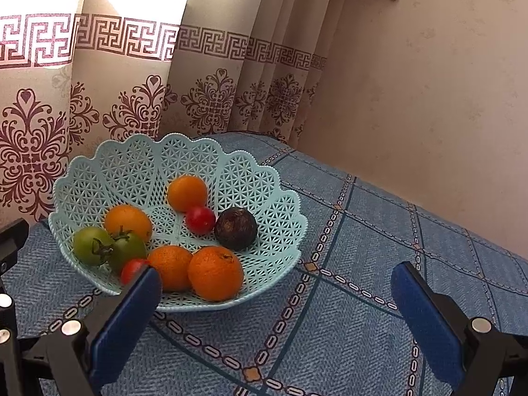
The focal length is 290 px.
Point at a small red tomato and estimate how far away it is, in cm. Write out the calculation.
Position in the image: (199, 218)
Edges: (200, 206), (200, 235)
Span in the image = 235 - 206 = 29 px
Actual span ~ 2.6 cm
Depth = focal length * actual span / span in the image = 290 * 2.6 / 29 = 26.0 cm
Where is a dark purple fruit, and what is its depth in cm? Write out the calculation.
Position in the image: (235, 230)
Edges: (217, 220), (256, 237)
Span in the image = sqrt((256 - 217)**2 + (237 - 220)**2) = 43 px
Actual span ~ 3.9 cm
Depth = focal length * actual span / span in the image = 290 * 3.9 / 43 = 26.3 cm
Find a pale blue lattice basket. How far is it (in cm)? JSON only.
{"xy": [134, 171], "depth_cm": 27.8}
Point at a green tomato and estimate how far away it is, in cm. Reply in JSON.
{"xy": [93, 243], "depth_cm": 15.6}
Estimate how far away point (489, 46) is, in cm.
77.0
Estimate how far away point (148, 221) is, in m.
0.223
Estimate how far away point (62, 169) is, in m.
0.245
